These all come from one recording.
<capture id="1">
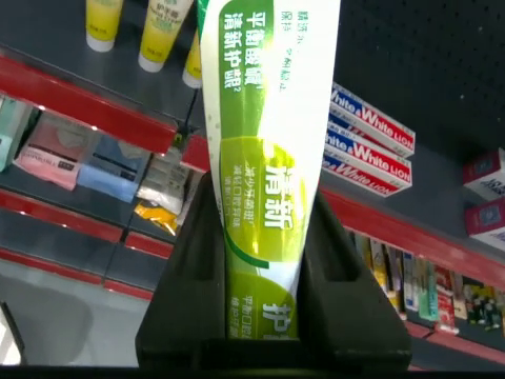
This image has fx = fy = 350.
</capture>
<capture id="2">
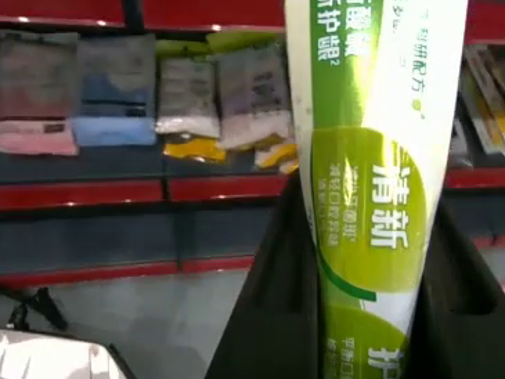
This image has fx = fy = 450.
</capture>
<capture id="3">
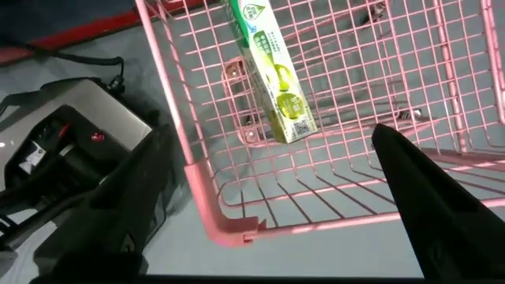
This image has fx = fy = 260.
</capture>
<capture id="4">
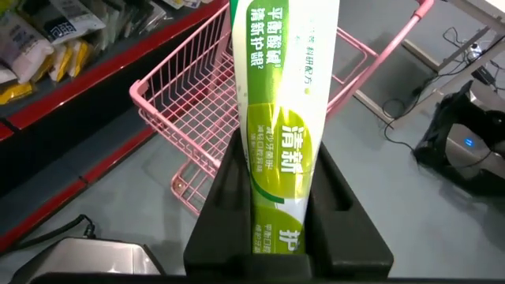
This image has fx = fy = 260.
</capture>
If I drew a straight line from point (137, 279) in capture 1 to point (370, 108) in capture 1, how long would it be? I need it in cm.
Around 89 centimetres, point to point.

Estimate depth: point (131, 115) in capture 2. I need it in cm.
That's 77 centimetres.

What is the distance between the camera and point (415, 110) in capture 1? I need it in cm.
About 60 centimetres.

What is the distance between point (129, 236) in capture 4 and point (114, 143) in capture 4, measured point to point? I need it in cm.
Looks like 40 centimetres.

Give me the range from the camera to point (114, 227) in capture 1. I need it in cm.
Roughly 71 centimetres.

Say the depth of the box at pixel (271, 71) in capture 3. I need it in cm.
I'd estimate 31 centimetres.

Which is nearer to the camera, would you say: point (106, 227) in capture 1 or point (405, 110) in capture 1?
Looks like point (405, 110) in capture 1.

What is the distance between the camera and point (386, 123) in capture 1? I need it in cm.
Depth: 46 centimetres.

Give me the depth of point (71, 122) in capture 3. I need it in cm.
Maybe 77 centimetres.

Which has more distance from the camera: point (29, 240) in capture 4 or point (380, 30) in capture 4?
Point (380, 30) in capture 4 lies farther out.

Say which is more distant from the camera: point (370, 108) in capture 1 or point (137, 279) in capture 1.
Point (137, 279) in capture 1 sits farther back.

